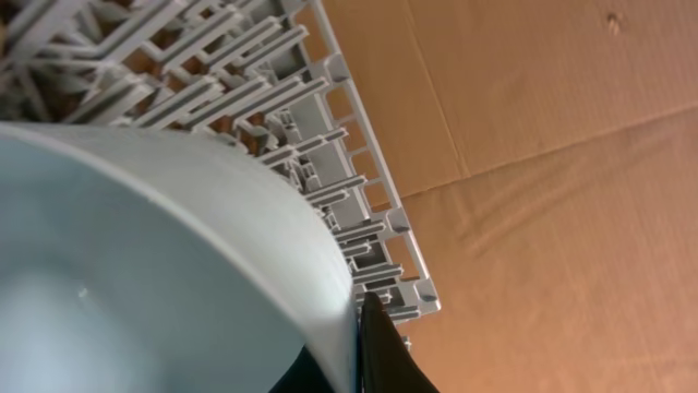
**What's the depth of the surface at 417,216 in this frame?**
approx. 0.498 metres

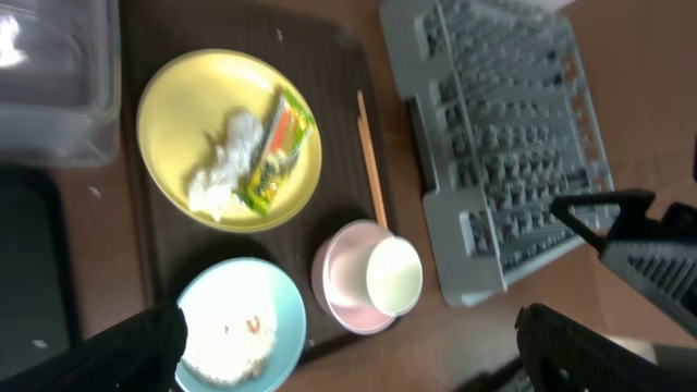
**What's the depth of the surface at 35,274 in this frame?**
approx. 0.261 metres

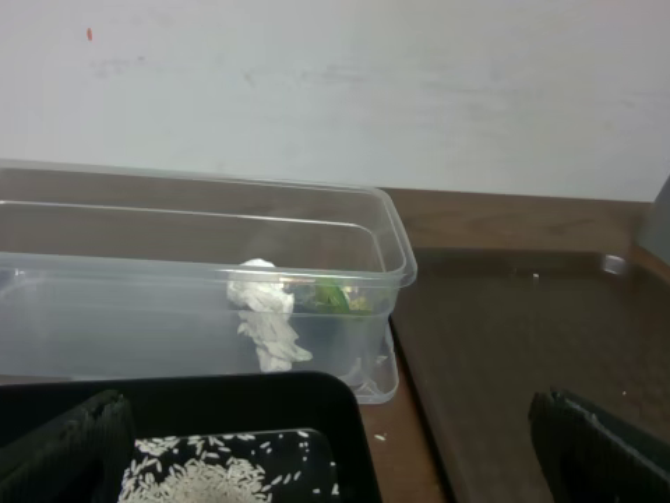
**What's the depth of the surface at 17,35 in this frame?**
approx. 0.486 metres

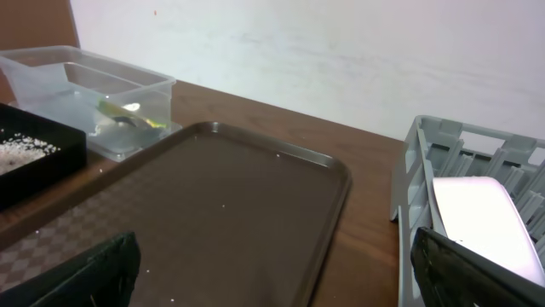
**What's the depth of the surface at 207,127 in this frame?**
approx. 0.518 metres

